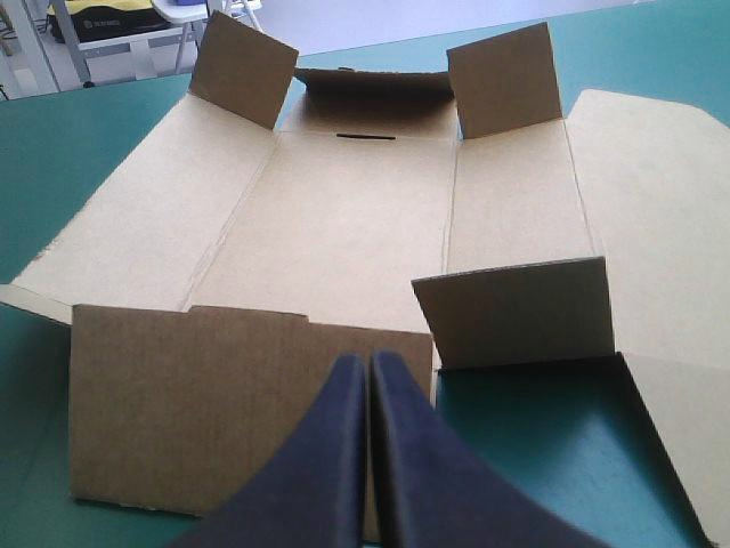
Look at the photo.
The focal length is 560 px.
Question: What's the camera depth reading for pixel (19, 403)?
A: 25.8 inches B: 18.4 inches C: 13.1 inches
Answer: C

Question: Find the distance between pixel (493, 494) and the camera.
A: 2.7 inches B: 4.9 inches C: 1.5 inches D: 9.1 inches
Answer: A

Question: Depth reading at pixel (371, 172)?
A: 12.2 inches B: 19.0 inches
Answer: B

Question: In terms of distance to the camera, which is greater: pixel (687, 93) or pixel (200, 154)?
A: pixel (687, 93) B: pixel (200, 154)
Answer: A

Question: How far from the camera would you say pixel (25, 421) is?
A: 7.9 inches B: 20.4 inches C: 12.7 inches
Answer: C

